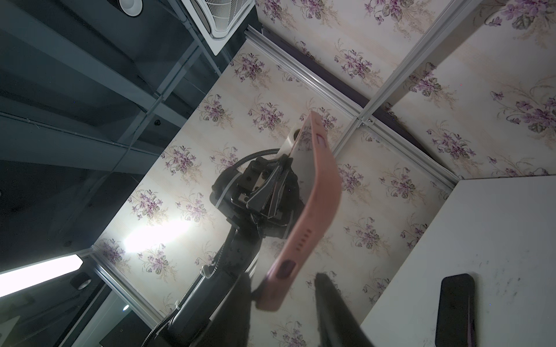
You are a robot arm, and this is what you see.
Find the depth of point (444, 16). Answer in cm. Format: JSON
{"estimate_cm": 30.9}
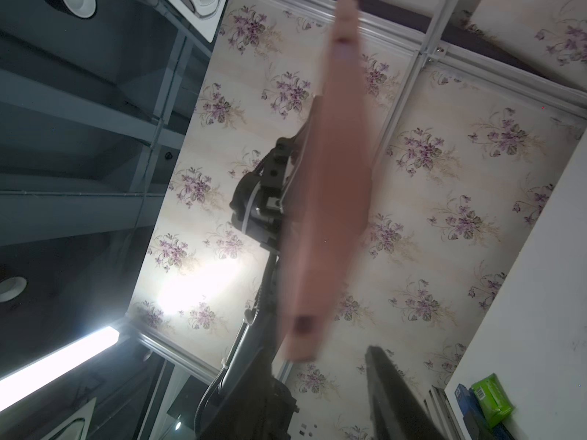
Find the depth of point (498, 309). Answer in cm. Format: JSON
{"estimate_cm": 51.7}
